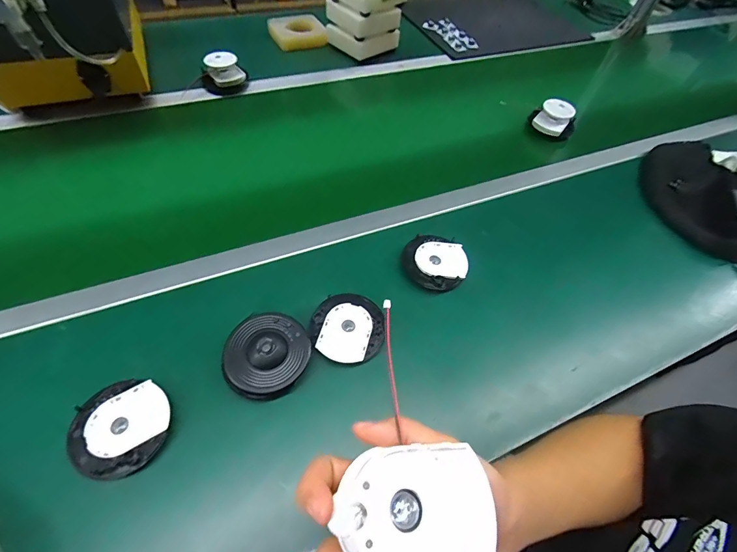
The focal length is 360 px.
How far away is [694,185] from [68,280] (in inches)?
52.07

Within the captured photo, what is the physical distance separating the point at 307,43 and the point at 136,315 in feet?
2.516

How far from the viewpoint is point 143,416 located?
15.28 inches

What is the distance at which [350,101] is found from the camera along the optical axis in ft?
2.950

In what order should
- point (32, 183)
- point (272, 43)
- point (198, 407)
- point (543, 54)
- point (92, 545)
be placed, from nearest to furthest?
1. point (92, 545)
2. point (198, 407)
3. point (32, 183)
4. point (272, 43)
5. point (543, 54)

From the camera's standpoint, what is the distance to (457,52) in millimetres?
944

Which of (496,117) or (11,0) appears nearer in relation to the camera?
(11,0)

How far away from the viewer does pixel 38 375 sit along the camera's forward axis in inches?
16.08

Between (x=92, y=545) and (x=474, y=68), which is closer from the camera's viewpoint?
(x=92, y=545)

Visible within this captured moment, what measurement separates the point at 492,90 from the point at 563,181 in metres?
0.271

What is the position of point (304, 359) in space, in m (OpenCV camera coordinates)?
(-0.075, 0.098, 0.427)

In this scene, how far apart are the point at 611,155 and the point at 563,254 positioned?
0.819ft

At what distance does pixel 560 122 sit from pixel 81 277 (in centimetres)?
110.0

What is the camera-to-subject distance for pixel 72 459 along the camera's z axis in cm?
36.6

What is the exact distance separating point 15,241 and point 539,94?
4.766ft

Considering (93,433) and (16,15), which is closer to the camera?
(93,433)

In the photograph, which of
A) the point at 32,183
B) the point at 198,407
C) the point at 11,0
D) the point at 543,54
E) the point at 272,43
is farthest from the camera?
the point at 543,54

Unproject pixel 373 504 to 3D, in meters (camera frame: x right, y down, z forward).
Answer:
(0.003, 0.115, 0.183)

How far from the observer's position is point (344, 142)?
964 mm

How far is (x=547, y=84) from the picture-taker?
1151 millimetres

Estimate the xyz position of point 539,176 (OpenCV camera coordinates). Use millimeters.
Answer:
(320, -188, 681)

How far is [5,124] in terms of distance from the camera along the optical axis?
65.5cm

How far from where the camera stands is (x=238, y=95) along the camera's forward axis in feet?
2.628
